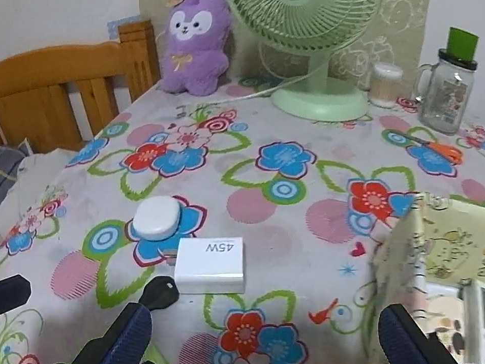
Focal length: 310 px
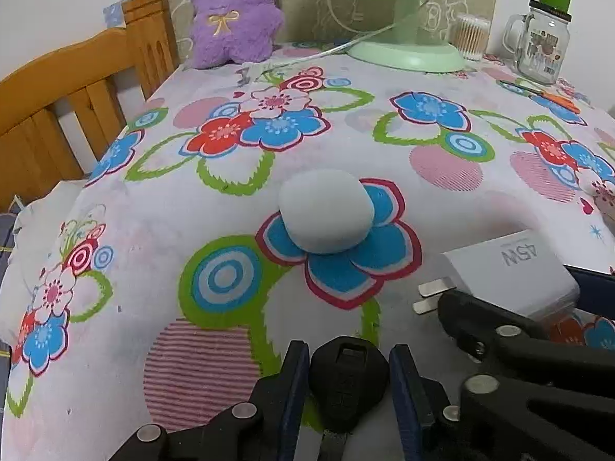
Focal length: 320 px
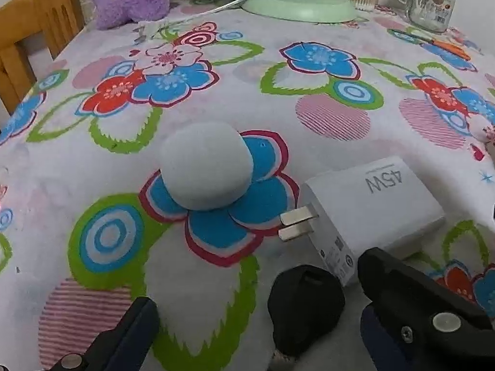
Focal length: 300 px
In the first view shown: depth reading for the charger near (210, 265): 0.245 metres.
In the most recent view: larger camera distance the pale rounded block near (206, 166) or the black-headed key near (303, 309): The pale rounded block.
